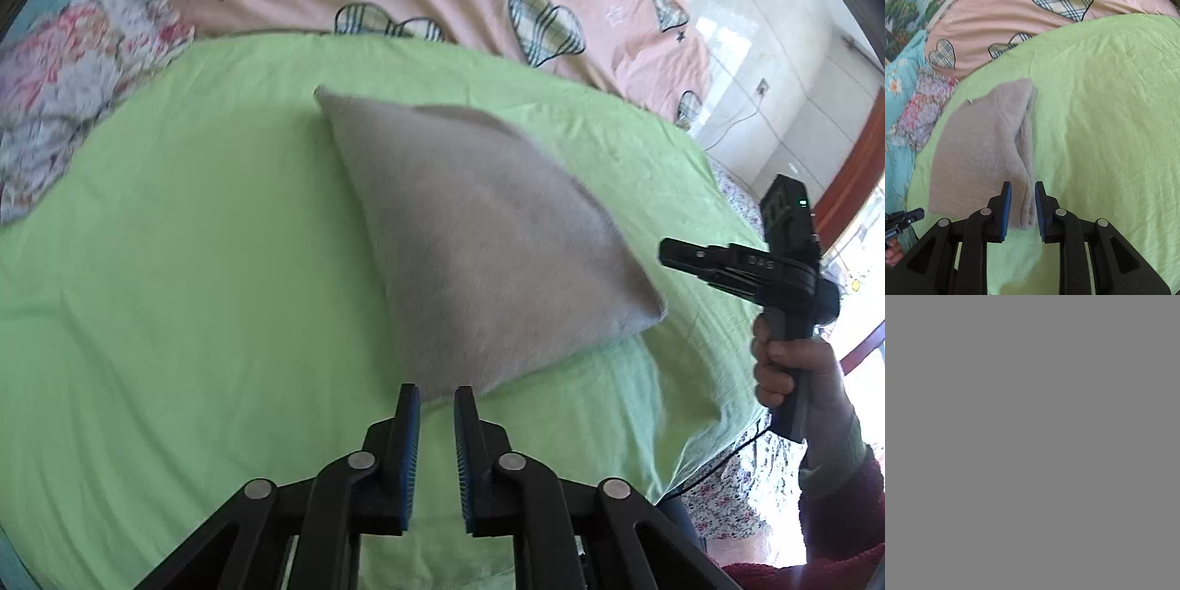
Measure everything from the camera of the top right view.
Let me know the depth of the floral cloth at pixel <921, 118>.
503 mm.

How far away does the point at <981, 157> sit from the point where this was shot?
182 mm.

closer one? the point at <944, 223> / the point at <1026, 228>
The point at <944, 223>.

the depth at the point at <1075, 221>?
68 mm.

